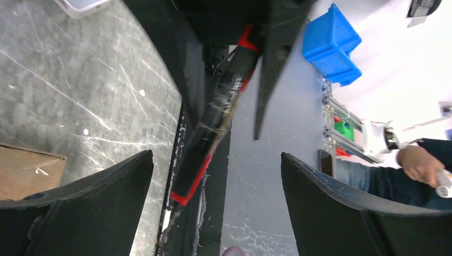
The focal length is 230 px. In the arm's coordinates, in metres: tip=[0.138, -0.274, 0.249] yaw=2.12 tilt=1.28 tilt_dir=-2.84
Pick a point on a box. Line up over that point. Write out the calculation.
Box: at (32, 168)
Going straight down, the gripper lands at: (199, 160)
Offset right in the picture ~ -0.094 m
Offset up in the picture ~ 0.001 m
Picture right, in the arm's axes = (cos(yaw), sin(yaw)) = (cos(2.12), sin(2.12)) = (-0.522, 0.853)
Picture up, in the arm's axes = (-sin(yaw), cos(yaw)) = (-0.853, -0.522)
Move = offset right * picture right + offset up * picture up = -0.094 * (-0.522, 0.853) + 0.001 * (-0.853, -0.522) = (0.048, -0.081) m
New position = tip + move = (0.138, -0.274) + (0.048, -0.081) = (0.186, -0.355) m
Length of the move = sqrt(0.048**2 + (-0.081)**2) = 0.094 m
Lined up already (within 0.02 m)? 0.094 >= 0.02, so no
